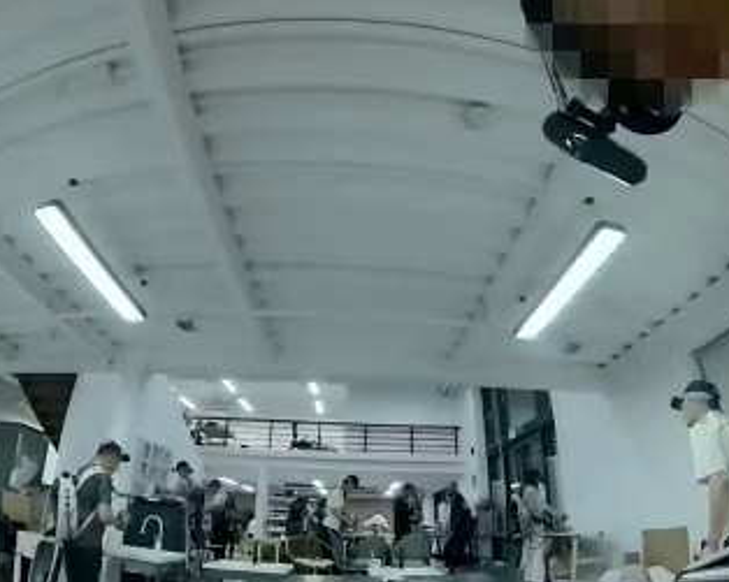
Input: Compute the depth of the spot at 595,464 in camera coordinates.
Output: 3.41 metres
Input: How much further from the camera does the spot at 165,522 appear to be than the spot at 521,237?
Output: 0.45 metres
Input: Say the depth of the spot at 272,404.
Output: 4.27 metres
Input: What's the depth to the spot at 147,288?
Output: 2.92 metres
